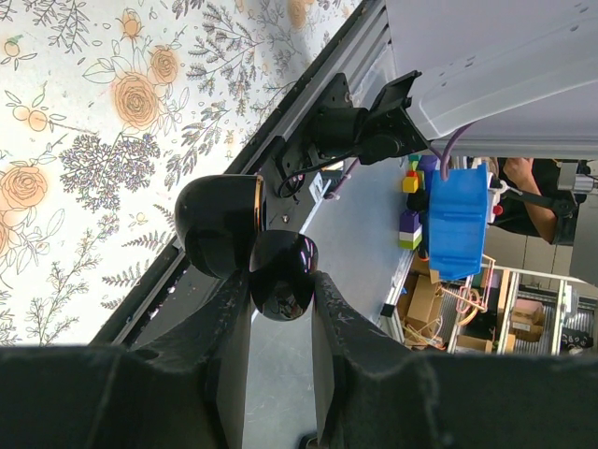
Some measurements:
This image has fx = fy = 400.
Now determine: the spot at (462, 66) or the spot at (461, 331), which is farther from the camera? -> The spot at (461, 331).
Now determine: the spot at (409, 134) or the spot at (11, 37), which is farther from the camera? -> The spot at (409, 134).
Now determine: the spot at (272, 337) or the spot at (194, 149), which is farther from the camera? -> The spot at (272, 337).
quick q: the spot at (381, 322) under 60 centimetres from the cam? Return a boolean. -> False
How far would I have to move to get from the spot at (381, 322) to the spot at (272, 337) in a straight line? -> 42.4 centimetres.
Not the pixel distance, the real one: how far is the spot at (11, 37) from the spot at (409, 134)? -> 35.7 centimetres.
